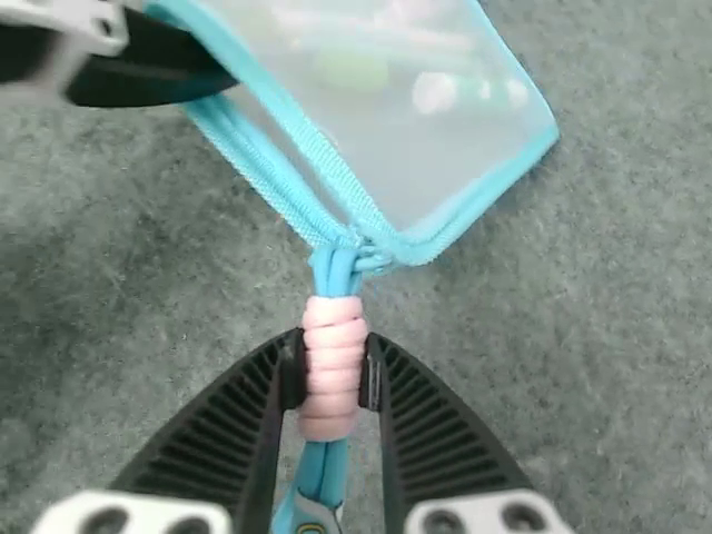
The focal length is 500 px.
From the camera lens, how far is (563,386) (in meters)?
0.298

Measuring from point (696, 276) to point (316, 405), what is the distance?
0.995ft

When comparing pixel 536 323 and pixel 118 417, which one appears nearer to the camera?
pixel 118 417

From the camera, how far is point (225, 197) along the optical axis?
10.99 inches

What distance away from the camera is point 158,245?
0.882 ft

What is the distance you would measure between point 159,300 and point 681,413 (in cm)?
31.4

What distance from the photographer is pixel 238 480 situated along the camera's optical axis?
84mm

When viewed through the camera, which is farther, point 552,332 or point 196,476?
point 552,332

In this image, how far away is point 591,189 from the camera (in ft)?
1.062

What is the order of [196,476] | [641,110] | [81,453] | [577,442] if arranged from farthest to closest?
[641,110], [577,442], [81,453], [196,476]

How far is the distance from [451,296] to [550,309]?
63mm

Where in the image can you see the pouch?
(377, 144)

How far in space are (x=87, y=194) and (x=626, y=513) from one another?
1.151 ft

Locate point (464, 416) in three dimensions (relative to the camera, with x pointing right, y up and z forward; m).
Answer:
(0.019, -0.029, 0.098)

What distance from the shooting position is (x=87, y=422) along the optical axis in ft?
0.820

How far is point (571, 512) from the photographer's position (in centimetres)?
28.6

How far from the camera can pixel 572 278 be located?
311 mm

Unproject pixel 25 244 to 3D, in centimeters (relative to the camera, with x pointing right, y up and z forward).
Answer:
(-17.5, 1.2, 25.7)
